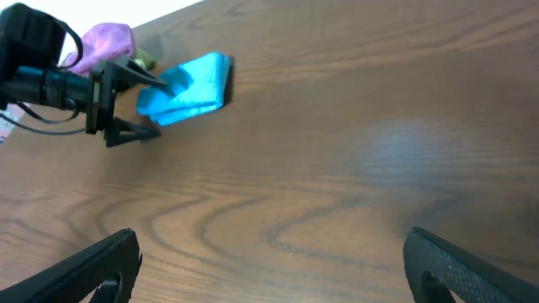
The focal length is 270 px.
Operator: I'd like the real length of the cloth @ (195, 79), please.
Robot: 0.168 m
